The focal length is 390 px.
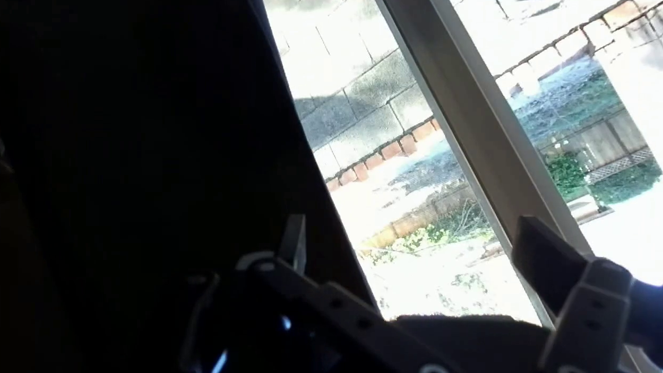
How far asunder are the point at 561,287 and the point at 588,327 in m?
0.05

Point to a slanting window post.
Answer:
(467, 103)

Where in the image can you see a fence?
[618, 134]

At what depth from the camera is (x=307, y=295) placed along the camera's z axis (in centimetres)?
9.4

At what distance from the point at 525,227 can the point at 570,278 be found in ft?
0.10

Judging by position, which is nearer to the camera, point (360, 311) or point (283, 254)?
point (360, 311)

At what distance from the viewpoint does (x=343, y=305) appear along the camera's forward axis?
91 mm

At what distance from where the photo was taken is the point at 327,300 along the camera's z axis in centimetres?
9.2

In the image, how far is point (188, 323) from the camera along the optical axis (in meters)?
0.09

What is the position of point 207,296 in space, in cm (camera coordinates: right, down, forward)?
(-3.2, 2.9, 10.1)

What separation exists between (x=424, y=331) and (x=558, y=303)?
66mm

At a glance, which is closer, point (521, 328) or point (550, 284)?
point (521, 328)

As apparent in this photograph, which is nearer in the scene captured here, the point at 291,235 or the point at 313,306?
the point at 313,306

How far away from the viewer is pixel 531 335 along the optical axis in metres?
0.09

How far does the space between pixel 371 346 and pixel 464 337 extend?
1.04 inches

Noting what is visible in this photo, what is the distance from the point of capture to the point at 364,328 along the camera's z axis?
0.08 m

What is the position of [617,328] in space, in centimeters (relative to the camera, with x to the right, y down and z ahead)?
(6.2, 3.1, 8.3)

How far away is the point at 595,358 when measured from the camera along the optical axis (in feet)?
0.24

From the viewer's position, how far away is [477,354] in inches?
3.31
